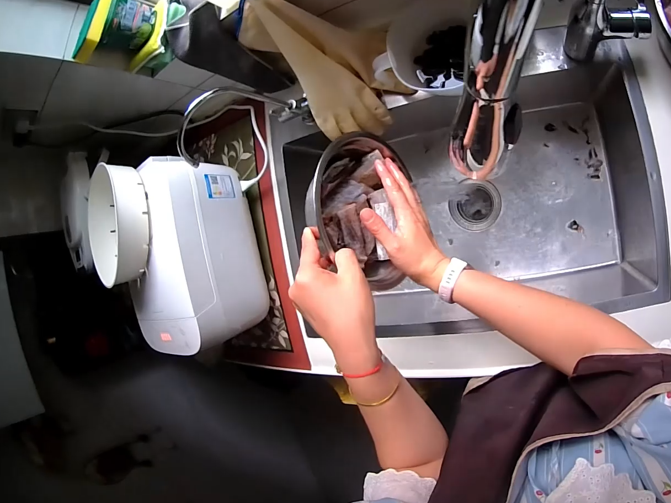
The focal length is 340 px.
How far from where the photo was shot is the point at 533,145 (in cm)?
57.6

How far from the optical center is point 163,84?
0.528 metres

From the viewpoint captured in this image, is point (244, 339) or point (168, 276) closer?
point (168, 276)

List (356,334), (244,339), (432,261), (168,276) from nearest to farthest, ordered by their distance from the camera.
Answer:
(356,334) < (432,261) < (168,276) < (244,339)

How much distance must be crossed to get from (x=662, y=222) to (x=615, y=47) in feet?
1.048

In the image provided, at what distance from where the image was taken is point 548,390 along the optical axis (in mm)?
289

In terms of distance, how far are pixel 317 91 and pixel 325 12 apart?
0.413ft

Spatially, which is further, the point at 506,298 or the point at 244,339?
the point at 244,339

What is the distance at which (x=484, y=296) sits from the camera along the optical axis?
1.090 feet

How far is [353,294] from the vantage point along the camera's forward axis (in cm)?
31.2

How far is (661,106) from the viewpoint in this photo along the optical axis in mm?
281

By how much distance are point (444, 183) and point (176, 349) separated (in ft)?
2.071

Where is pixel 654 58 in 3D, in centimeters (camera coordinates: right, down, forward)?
(45.3, -28.4, 26.7)

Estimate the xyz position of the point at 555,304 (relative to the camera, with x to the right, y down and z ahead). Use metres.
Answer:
(0.209, 0.056, 0.276)

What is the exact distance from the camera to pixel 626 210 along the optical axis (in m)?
0.472

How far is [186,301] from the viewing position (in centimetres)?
49.9

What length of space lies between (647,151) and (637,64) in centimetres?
13.9

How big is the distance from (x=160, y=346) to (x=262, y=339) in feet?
0.759

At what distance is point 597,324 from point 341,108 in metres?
0.452

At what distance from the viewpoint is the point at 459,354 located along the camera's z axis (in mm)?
527

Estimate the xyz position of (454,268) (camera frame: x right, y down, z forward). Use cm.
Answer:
(13.4, 2.0, 36.7)

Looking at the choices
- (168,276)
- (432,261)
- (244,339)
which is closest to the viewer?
(432,261)

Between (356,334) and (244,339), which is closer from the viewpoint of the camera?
(356,334)
